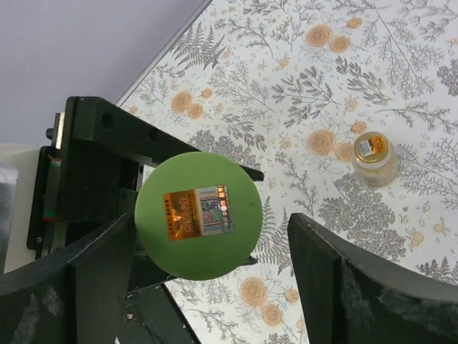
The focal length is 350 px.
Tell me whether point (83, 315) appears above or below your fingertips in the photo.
Below.
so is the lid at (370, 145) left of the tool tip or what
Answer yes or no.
No.
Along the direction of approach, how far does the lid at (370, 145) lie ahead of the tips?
7.7 inches.
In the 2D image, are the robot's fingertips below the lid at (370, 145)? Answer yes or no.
Yes.
